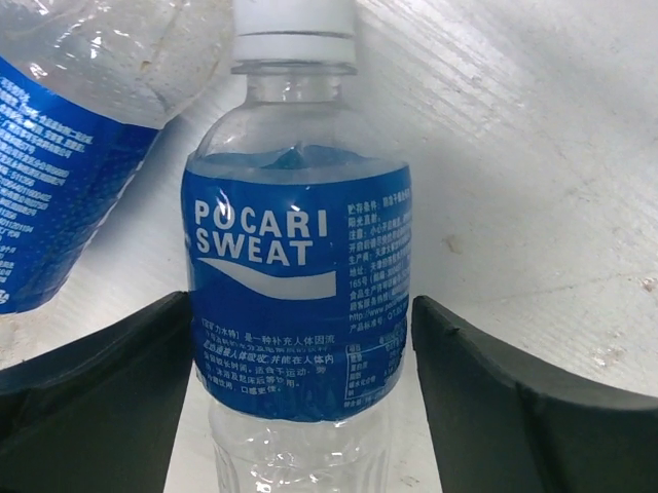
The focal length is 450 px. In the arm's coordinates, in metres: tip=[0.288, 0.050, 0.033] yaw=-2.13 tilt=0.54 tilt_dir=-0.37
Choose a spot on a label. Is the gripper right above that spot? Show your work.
Label: pixel (14, 168)
Going straight down, the gripper lands at: (300, 302)
Offset right in the image ≈ -0.069 m
Offset up in the image ≈ 0.049 m
Image right, in the arm's axes = (cos(yaw), sin(yaw)) = (cos(-2.13), sin(-2.13)) = (-0.531, -0.848)
Image up, in the arm's axes = (-sin(yaw), cos(yaw)) = (0.848, -0.531)
Move = offset right × image right + offset up × image up = -0.069 × (-0.531, -0.848) + 0.049 × (0.848, -0.531) = (0.078, 0.032) m
Target = tip + move = (0.288, 0.050) + (0.078, 0.032) = (0.366, 0.082) m
Distance to move = √(0.078² + 0.032²) = 0.084 m
Lined up (within 0.02 m)? 0.084 ≥ 0.02, so no
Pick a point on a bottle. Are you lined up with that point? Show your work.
Bottle: pixel (63, 79)
Going straight down, the gripper lands at: (300, 302)
Offset right in the image ≈ -0.054 m
Offset up in the image ≈ 0.070 m
Image right, in the arm's axes = (cos(yaw), sin(yaw)) = (cos(-2.13), sin(-2.13)) = (-0.531, -0.848)
Image up, in the arm's axes = (-sin(yaw), cos(yaw)) = (0.848, -0.531)
Move = offset right × image right + offset up × image up = -0.054 × (-0.531, -0.848) + 0.070 × (0.848, -0.531) = (0.088, 0.009) m
Target = tip + move = (0.288, 0.050) + (0.088, 0.009) = (0.376, 0.059) m
Distance to move = √(0.088² + 0.009²) = 0.088 m
Lined up (within 0.02 m)? 0.088 ≥ 0.02, so no
